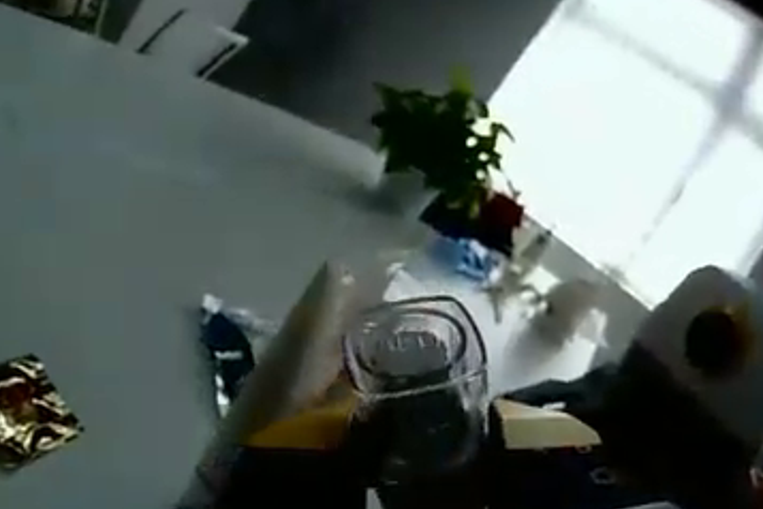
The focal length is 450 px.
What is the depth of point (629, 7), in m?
2.219
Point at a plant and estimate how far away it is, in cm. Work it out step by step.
Position in the image: (445, 135)
Edges: (379, 95), (499, 166)
Size in pixels = sqrt((499 - 379)^2 + (166 - 95)^2) = 139 px
Real size: about 34.8 cm
Distance from the camera = focal length * real size / size in pixels = 450 * 34.8 / 139 = 112.7 cm
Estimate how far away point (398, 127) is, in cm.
107.5
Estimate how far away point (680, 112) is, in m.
2.068
